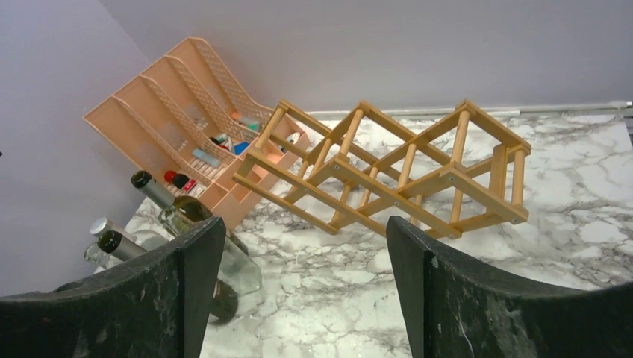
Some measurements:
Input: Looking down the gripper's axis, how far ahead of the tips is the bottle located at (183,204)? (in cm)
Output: The axial distance from the jaws to the bottle located at (183,204) is 23.4 centimeters.
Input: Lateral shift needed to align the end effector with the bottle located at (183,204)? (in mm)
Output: Laterally, the bottle located at (183,204) lies away from the gripper tips by 219 millimeters left.
